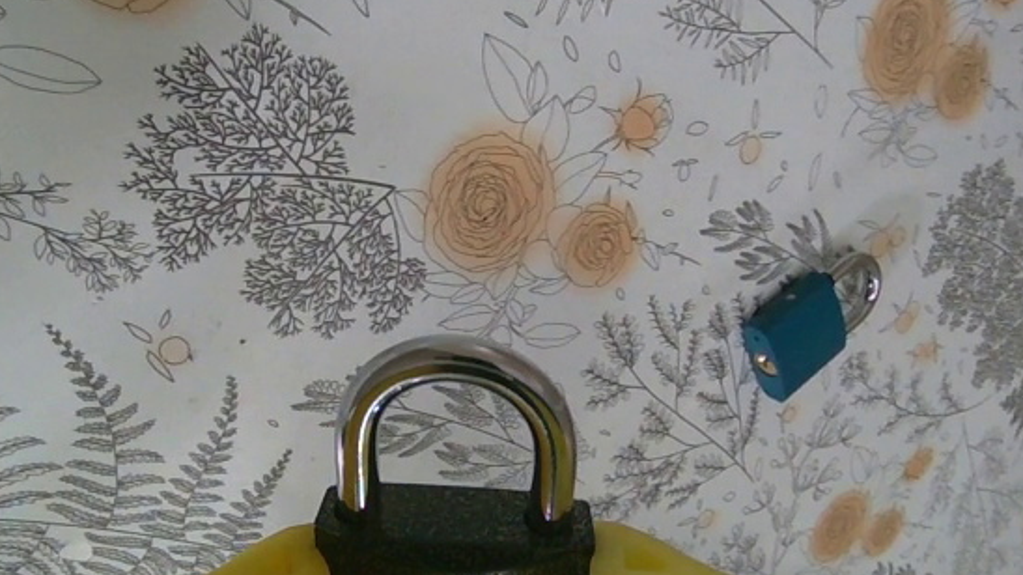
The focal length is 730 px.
Input: Which way, up or down in the image, would the floral table cover at column 211, row 126 have to slide to end up at the small blue padlock at column 796, row 331?
Output: down
Input: right or left: where does the small blue padlock at column 796, row 331 have to go to get to the silver shackle at column 435, row 359?
Output: left
Input: right or left: where does the silver shackle at column 435, row 359 have to go to get to the floral table cover at column 211, row 126?
Output: left
Input: Toward the floral table cover at column 211, row 126 in the image: is the silver shackle at column 435, row 359 moved up or down?
Output: up
Input: To get to the silver shackle at column 435, row 359, which way along the depth axis does the floral table cover at column 211, row 126 move, closer to the camera or farther from it?
Output: closer
